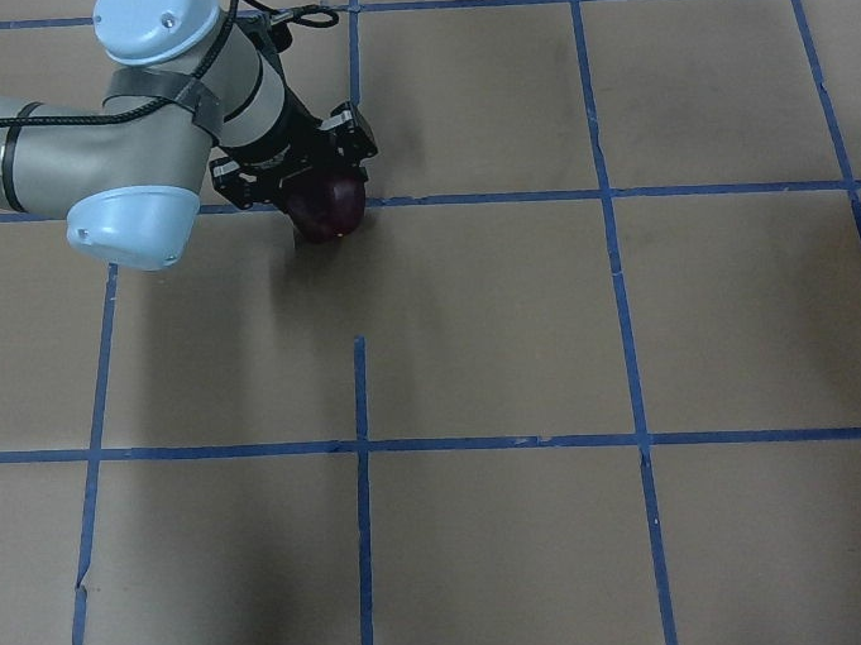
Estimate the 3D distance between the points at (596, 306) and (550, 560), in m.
0.231
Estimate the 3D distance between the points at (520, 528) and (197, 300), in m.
0.358
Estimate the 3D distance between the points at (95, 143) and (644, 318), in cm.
53.3
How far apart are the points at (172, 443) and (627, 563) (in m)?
0.404
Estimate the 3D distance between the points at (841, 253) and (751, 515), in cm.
26.7
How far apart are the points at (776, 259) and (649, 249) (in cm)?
11.8
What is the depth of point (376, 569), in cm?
73.9
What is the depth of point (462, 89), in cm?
93.4
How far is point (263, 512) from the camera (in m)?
0.769
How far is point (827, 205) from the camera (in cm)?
85.8
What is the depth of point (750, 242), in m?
0.842
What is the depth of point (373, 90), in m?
0.941
